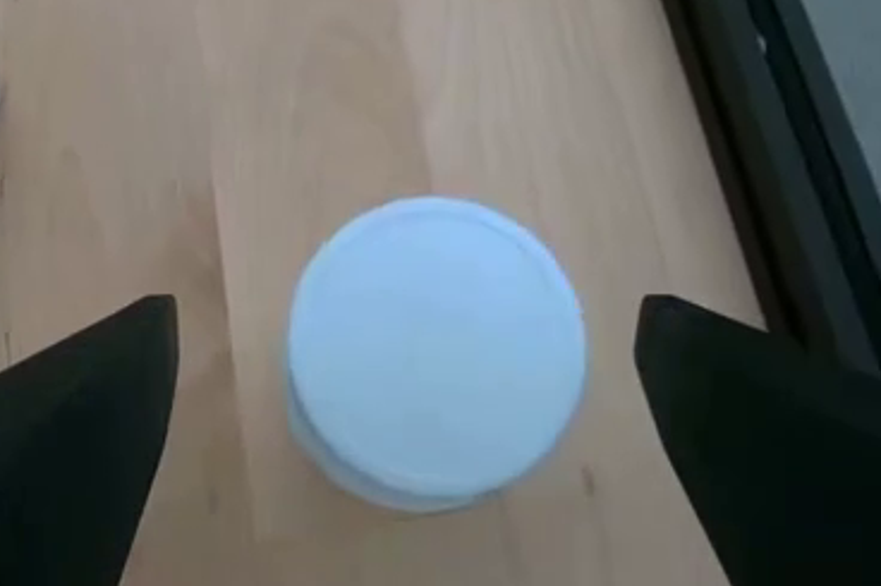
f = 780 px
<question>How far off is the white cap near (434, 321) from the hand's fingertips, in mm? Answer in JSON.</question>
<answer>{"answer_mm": 6}</answer>
